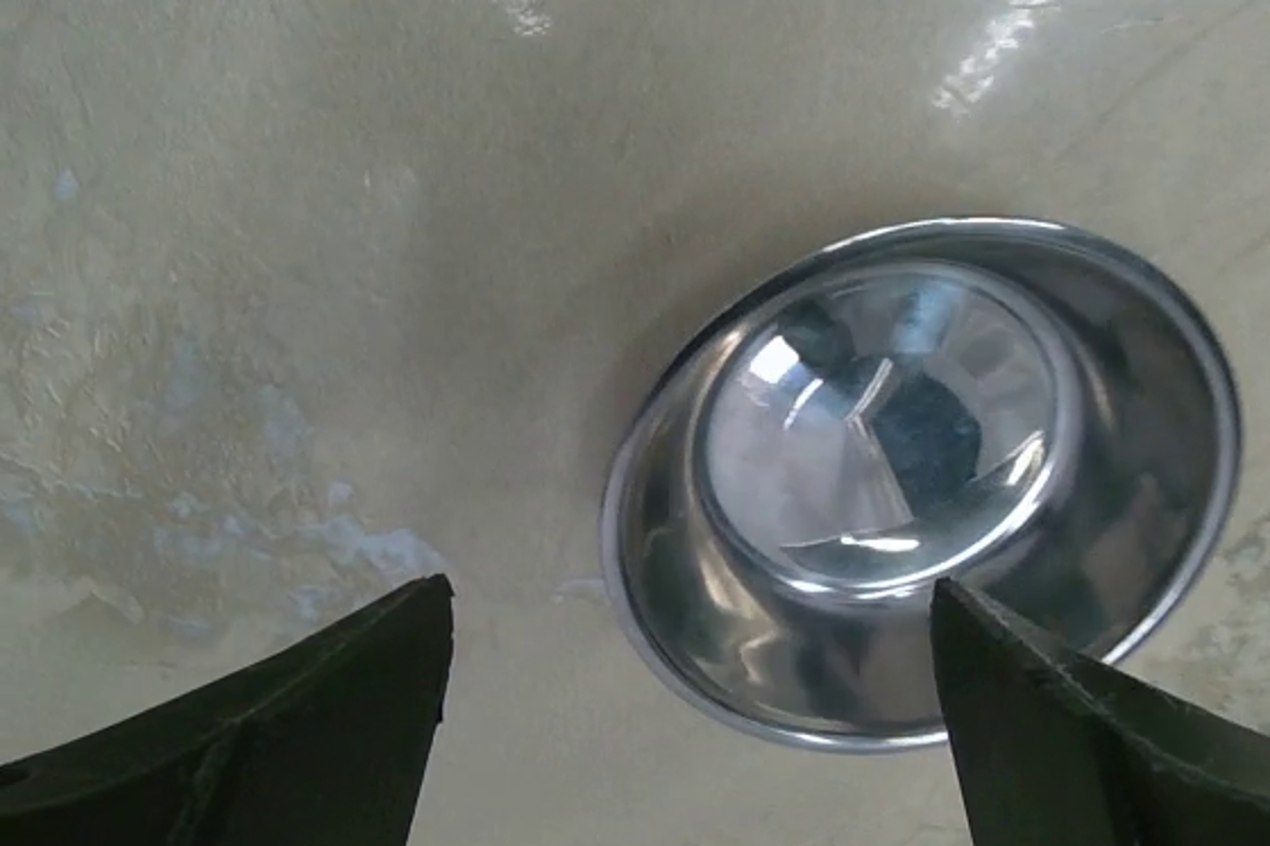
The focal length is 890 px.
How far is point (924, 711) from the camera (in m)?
0.194
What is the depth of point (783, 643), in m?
0.201
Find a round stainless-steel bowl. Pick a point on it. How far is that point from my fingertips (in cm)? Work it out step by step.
Where the fingertips would meet: pixel (689, 598), depth: about 14.8 cm
Round stainless-steel bowl: pixel (928, 491), depth: about 19.8 cm
Ahead = object depth - fingertip depth = 19.8 - 14.8 = 5.0 cm
Right of the fingertips: about 5.1 cm
Down from the fingertips: about -1.6 cm
Straight-line distance = sqrt(ahead^2 + right^2 + down^2) = sqrt(5.0^2 + 5.1^2 + (-1.6)^2) = 7.3 cm
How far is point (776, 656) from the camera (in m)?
0.198
